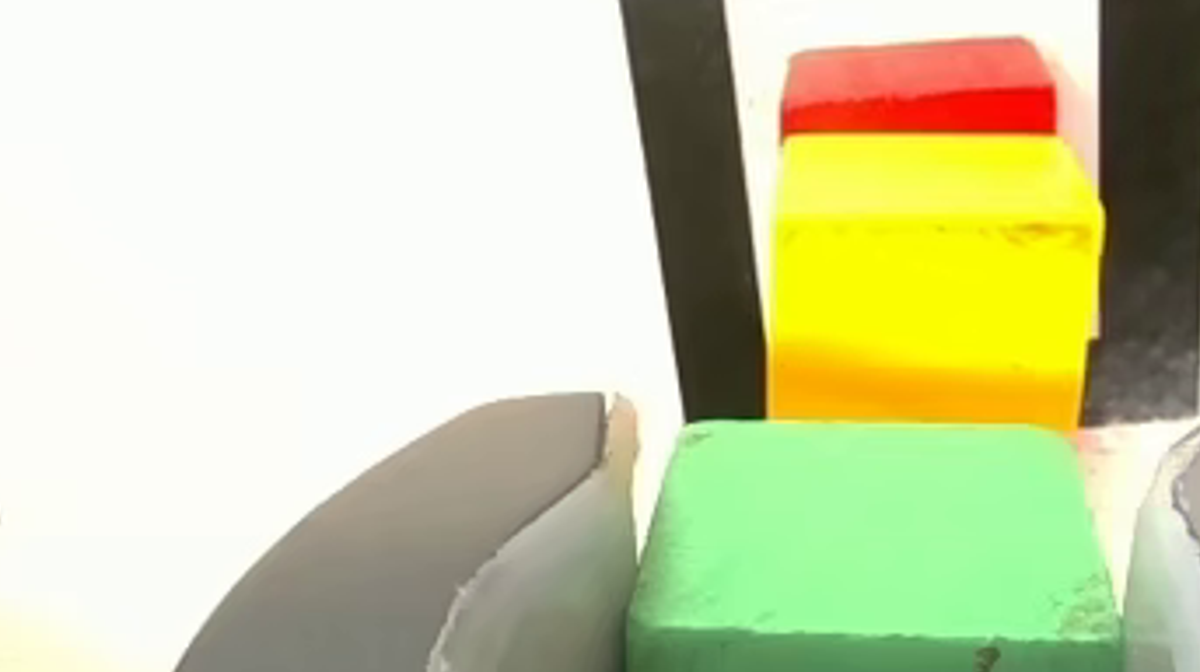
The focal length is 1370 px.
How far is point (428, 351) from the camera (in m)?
0.28
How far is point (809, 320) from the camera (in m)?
0.17
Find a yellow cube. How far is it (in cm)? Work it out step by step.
Pixel: (935, 271)
Opposite edges: (774, 272), (1096, 284)
Size in the image = √((1096 - 774)² + (284 - 272)²) = 322 px
True size ≈ 3.9 cm
Distance from the camera = focal length × true size / size in the image = 1370 × 3.9 / 322 = 16.6 cm
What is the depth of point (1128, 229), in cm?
24.2
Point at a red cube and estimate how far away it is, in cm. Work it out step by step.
Pixel: (935, 82)
Opposite edges: (785, 87), (1054, 87)
Size in the image = 1054 - 785 = 269 px
True size ≈ 4.0 cm
Distance from the camera = focal length × true size / size in the image = 1370 × 4.0 / 269 = 20.4 cm
